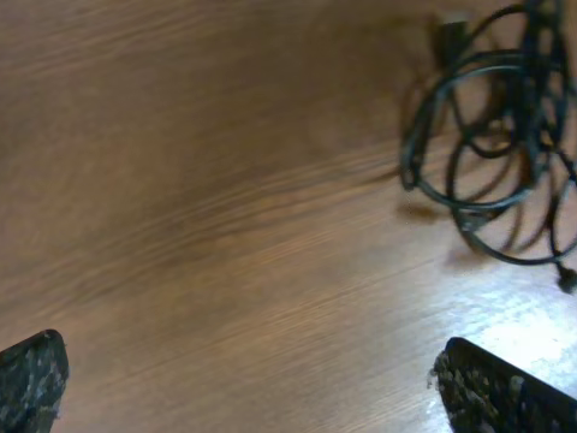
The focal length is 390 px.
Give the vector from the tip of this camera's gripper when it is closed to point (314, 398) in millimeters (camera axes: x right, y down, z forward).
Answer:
(27, 105, 202)

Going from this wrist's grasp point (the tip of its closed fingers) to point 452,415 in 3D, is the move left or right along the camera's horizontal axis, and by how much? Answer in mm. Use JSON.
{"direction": "right", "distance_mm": 46}

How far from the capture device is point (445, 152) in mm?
341

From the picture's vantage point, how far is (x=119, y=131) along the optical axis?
11.32 inches

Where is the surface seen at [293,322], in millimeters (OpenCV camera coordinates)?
(4, 81, 300)

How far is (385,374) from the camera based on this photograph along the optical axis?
1.020ft

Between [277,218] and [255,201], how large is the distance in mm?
21

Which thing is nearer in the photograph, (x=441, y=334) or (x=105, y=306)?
(x=105, y=306)

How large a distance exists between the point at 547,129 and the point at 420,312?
19.4 cm

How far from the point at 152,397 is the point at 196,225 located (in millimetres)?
128

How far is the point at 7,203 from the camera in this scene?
0.266m

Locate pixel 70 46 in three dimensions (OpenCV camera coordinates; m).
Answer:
(-0.167, -0.131, 0.286)

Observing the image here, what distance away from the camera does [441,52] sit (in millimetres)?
351

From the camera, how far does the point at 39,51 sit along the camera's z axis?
0.281 metres

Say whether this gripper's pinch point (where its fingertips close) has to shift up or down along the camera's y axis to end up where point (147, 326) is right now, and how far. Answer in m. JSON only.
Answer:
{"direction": "down", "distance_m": 0.046}

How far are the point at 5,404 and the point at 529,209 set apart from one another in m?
0.388

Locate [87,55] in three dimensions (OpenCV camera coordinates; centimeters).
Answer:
(-15.5, -12.3, 28.8)

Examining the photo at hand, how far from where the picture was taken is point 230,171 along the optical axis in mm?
302

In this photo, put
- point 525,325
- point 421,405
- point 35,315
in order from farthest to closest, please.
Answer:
point 525,325
point 421,405
point 35,315

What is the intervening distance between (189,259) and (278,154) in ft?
0.351

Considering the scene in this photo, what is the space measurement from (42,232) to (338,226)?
22.2cm

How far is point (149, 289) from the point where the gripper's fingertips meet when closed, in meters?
0.209

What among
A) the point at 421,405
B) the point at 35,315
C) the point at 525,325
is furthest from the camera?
the point at 525,325

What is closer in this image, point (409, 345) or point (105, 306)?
point (105, 306)

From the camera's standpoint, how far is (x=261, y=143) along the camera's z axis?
1.014 feet

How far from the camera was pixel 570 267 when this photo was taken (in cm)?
35.4
